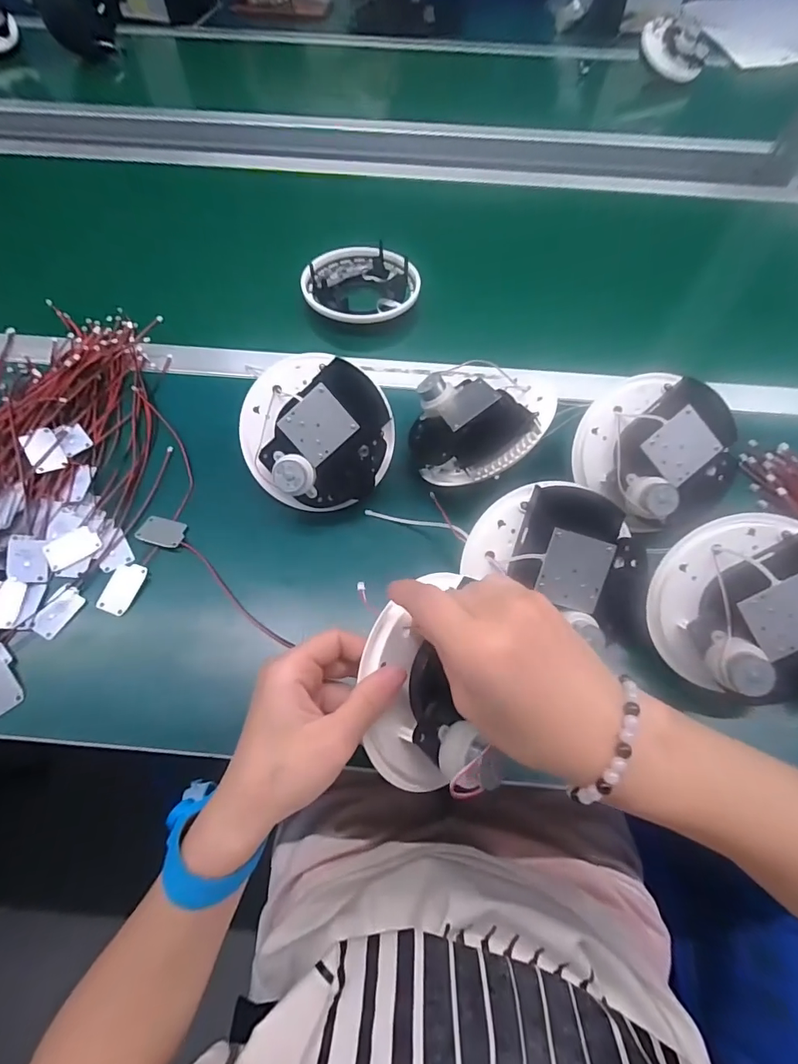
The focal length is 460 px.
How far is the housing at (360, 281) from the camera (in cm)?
54.5
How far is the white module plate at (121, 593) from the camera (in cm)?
36.3
